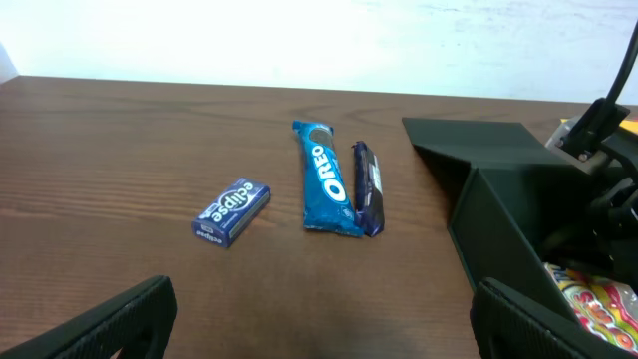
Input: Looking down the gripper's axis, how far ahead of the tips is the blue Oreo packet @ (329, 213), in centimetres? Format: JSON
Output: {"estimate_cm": 18.5}
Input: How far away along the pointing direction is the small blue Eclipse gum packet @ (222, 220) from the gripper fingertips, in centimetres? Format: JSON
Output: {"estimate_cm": 17.8}
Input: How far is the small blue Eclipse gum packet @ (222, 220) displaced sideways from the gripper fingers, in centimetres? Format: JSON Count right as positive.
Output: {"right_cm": -9.0}
